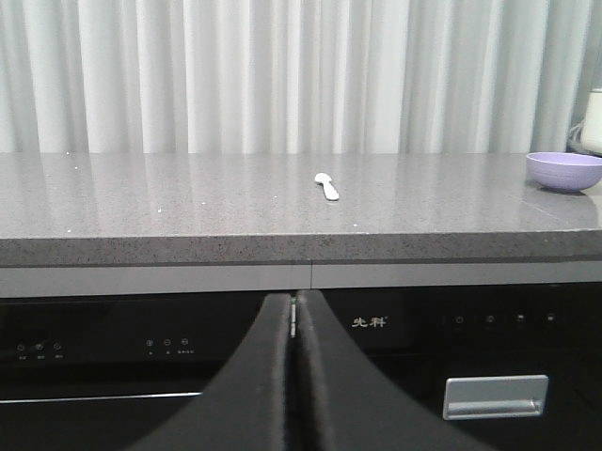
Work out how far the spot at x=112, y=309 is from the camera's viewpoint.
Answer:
0.65m.
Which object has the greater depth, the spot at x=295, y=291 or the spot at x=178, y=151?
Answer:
The spot at x=178, y=151.
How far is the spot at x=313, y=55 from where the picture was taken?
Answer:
1.20m.
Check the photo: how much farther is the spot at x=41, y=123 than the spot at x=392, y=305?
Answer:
0.52m.
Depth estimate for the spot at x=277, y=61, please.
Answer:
1.21m.
